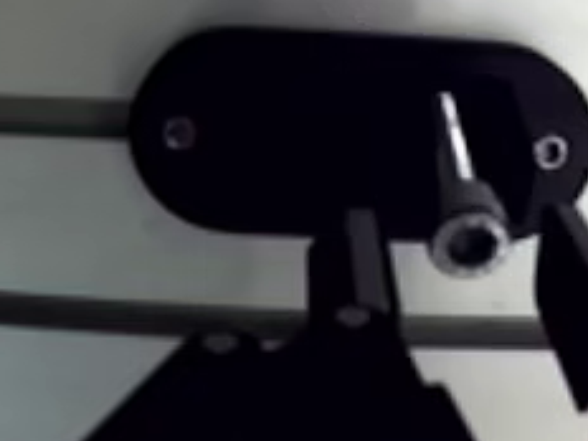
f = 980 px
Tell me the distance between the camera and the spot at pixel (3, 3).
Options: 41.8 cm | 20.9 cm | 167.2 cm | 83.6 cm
20.9 cm

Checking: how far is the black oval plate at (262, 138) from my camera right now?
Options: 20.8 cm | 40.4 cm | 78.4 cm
20.8 cm

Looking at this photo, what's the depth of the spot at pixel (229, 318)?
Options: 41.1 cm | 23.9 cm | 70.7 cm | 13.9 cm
23.9 cm

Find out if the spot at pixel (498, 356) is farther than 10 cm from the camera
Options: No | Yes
Yes

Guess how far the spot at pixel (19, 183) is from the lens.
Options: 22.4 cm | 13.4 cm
22.4 cm

